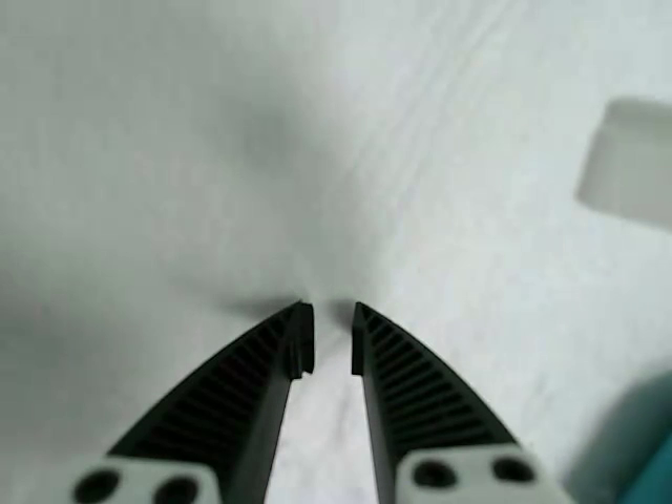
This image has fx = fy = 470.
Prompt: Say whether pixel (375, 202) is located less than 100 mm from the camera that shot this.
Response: No.

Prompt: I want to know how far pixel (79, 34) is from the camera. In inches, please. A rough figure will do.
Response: 5 in, roughly.

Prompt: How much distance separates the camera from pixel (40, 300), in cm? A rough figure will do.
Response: It's roughly 15 cm from the lens.

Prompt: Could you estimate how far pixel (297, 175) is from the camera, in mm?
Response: Maybe 141 mm.

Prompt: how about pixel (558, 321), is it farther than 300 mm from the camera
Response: No.

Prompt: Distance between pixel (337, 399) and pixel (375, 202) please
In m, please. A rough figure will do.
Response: Estimated: 0.07 m.

